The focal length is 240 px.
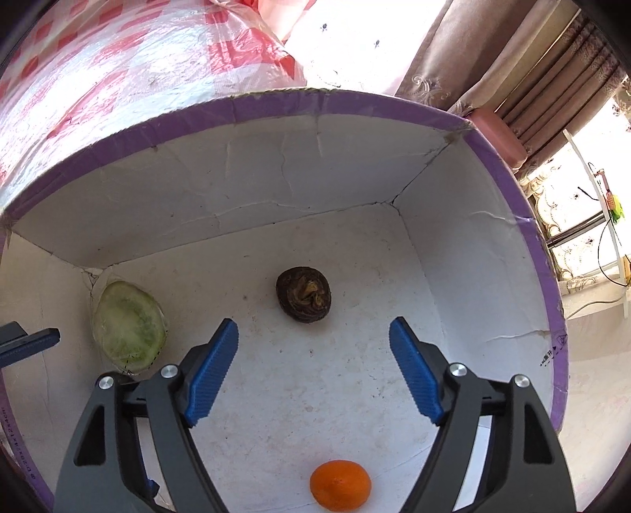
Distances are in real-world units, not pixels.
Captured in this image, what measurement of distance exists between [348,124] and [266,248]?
0.11 metres

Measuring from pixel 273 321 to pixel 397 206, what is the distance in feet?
0.49

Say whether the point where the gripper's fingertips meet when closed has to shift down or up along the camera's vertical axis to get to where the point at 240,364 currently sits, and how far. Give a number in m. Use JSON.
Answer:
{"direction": "down", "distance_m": 0.036}

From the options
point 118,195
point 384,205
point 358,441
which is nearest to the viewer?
point 118,195

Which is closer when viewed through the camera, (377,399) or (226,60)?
(226,60)

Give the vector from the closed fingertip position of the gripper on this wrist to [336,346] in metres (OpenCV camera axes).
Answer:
(0.015, 0.028, 0.042)

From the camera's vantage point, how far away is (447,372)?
6.7cm

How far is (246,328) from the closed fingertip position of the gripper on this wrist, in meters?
0.06

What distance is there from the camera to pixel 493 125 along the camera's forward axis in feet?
2.03

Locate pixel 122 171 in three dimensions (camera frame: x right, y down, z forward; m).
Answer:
(-0.089, -0.041, 0.081)

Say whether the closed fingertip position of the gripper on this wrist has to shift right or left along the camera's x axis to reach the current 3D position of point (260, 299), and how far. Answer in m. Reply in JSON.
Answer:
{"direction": "left", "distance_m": 0.040}

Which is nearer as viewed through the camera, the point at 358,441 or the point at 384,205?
the point at 358,441

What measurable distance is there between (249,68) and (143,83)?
0.06 metres

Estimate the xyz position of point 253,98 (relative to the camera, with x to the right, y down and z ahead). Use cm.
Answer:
(-2.6, -6.9, 8.5)

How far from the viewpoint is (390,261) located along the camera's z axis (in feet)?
0.67

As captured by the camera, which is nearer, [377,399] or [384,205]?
[377,399]

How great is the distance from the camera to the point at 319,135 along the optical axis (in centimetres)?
11.6

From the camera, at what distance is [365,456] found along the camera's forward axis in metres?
0.15

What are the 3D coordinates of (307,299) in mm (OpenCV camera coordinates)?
(-5, 26, 157)

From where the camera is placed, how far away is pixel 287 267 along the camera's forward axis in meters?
0.18

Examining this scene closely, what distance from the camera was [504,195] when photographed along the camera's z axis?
11.9cm

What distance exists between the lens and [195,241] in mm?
173

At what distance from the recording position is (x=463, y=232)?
16.0cm

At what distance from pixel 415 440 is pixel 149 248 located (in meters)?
0.27

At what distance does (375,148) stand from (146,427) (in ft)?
0.85

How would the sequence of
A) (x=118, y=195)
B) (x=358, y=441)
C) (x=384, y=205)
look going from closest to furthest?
1. (x=118, y=195)
2. (x=358, y=441)
3. (x=384, y=205)

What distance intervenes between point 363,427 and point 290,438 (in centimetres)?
5.7
